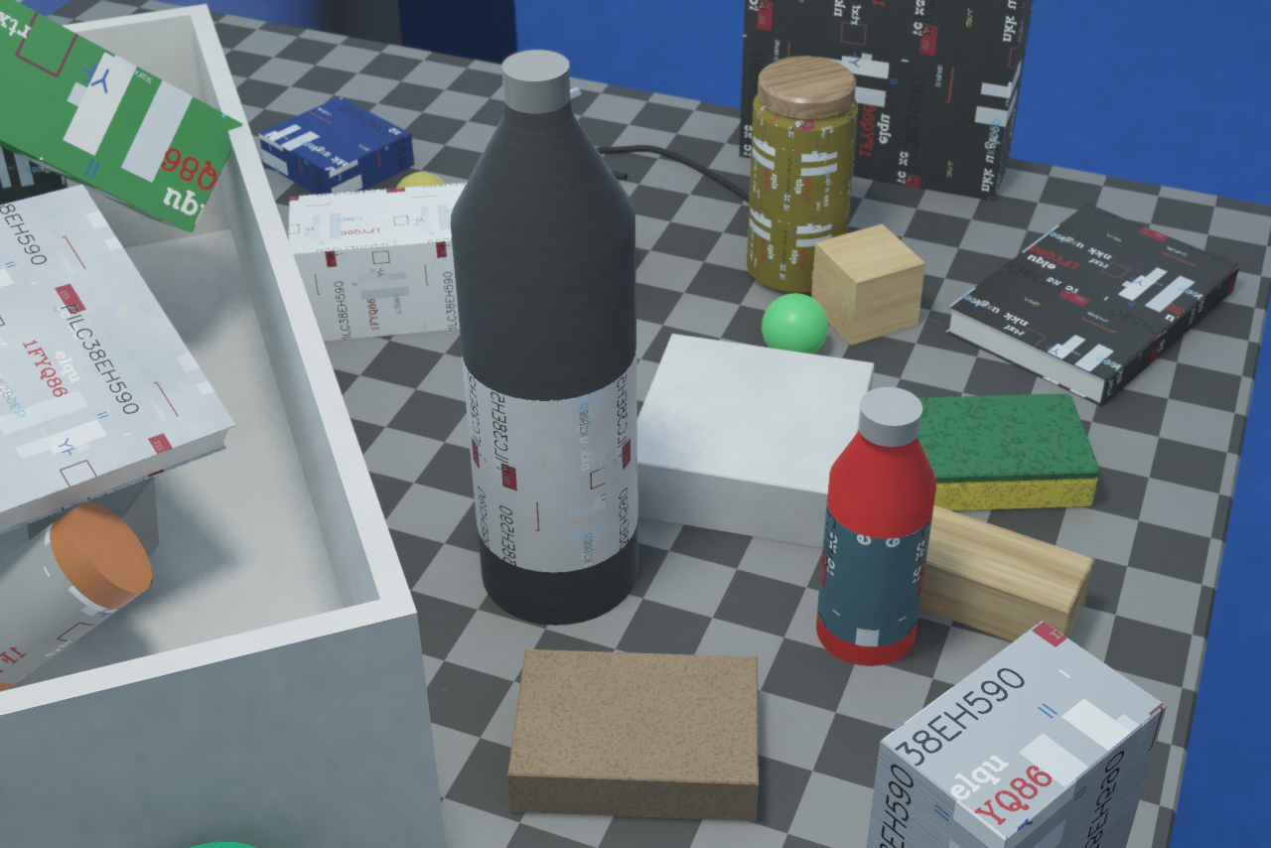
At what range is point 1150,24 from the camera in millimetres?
3366

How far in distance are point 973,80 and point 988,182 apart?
81 mm

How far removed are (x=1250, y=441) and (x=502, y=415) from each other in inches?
70.38

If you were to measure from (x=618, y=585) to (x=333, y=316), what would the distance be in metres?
0.310

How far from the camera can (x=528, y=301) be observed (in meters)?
0.779

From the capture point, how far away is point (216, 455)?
40.21 inches

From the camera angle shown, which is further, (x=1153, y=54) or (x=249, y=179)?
(x=1153, y=54)

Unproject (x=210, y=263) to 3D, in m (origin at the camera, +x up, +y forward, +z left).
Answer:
(0.113, 1.183, 0.299)

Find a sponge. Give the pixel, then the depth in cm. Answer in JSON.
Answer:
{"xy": [1008, 452], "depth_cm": 97.9}

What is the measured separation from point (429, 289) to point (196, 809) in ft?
1.532

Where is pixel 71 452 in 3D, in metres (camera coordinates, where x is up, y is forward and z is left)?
(-0.014, 0.817, 0.273)

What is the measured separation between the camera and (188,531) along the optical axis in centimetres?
96.9

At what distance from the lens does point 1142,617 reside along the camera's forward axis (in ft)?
3.003

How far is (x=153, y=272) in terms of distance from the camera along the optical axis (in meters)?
1.175

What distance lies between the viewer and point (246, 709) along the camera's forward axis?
0.685 metres

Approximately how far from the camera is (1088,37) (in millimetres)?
3323

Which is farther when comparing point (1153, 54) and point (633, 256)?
point (1153, 54)

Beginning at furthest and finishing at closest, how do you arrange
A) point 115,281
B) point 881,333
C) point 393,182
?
point 393,182 > point 881,333 > point 115,281
